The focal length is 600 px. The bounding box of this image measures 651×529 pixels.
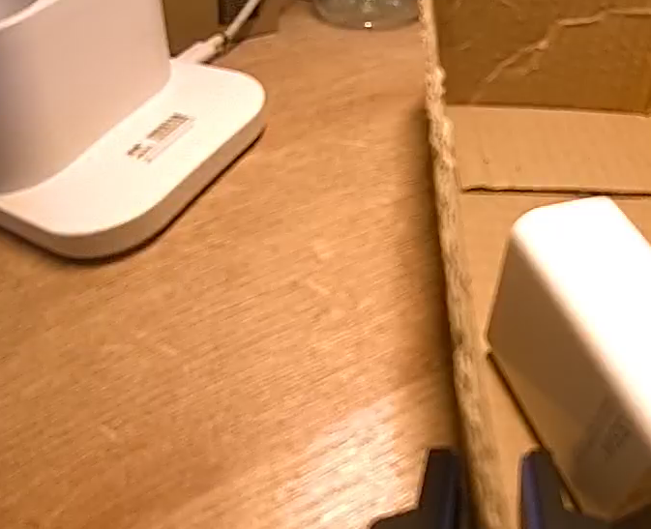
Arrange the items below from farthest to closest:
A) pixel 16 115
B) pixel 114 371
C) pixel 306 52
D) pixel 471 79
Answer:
pixel 306 52
pixel 471 79
pixel 16 115
pixel 114 371

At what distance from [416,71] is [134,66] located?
12.2cm

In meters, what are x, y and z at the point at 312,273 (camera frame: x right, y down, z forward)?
(-0.004, 0.002, 0.171)

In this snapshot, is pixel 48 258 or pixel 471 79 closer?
pixel 48 258

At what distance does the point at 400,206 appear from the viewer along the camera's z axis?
0.189m

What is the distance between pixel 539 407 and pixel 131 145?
159 mm

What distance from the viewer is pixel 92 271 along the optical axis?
176mm

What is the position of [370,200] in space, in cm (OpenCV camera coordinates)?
(1.4, -2.1, 19.2)

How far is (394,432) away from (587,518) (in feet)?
0.190

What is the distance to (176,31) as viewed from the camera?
26.4 centimetres

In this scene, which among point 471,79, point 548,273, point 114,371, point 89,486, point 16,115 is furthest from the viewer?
point 471,79

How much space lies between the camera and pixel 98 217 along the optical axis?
0.570ft

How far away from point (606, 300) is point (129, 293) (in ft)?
0.427

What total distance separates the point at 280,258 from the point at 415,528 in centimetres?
10.1

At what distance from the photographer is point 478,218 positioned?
18.2cm

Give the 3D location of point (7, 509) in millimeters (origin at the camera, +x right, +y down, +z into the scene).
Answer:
(-83, 56, 124)

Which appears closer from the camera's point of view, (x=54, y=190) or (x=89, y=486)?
(x=89, y=486)

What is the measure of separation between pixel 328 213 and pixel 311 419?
7.3cm

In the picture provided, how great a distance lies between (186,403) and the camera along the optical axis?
0.143 meters

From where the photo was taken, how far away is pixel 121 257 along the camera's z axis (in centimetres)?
17.9

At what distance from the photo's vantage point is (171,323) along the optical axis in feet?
0.527

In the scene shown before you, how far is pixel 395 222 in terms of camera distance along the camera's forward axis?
18.4 centimetres
